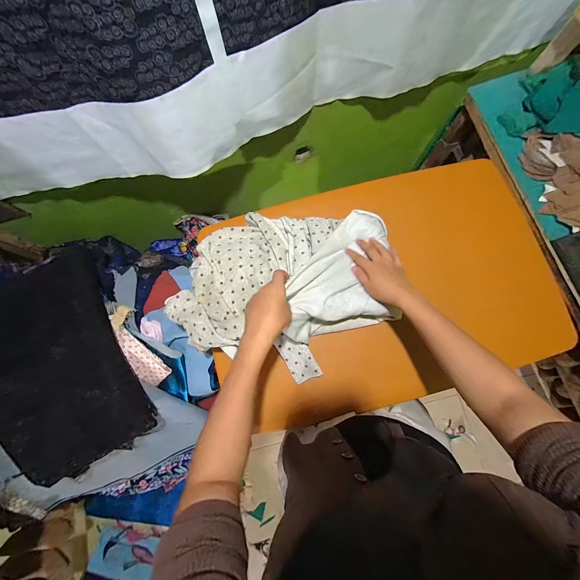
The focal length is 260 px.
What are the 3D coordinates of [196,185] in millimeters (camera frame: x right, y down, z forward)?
(-369, -410, 1030)

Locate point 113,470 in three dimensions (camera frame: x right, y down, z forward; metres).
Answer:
(-0.515, 0.526, 0.764)

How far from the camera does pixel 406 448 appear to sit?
0.292 metres

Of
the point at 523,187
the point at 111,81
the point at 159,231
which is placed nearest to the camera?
the point at 111,81

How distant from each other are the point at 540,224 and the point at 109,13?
1.032 m

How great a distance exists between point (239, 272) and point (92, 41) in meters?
0.434

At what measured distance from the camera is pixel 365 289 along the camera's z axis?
1.611 ft

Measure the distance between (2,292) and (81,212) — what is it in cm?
40.8

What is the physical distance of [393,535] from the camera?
21.7 centimetres

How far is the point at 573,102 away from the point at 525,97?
0.420 ft

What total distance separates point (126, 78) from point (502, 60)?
102.5cm

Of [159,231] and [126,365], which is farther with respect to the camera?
[159,231]

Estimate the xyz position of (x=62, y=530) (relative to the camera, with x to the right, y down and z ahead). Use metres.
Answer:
(-0.816, 0.863, 0.939)

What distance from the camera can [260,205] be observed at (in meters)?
1.124

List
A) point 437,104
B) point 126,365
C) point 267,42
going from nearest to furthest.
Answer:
1. point 267,42
2. point 126,365
3. point 437,104

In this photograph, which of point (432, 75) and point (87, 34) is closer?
point (87, 34)

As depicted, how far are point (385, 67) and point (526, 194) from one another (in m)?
0.516

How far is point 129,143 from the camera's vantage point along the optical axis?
0.623 metres

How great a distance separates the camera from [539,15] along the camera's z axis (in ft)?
2.200

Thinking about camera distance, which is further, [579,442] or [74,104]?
[74,104]

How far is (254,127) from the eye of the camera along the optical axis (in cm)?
72.4

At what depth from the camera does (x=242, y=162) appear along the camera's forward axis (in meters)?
0.919

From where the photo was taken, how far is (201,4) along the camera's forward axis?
437mm
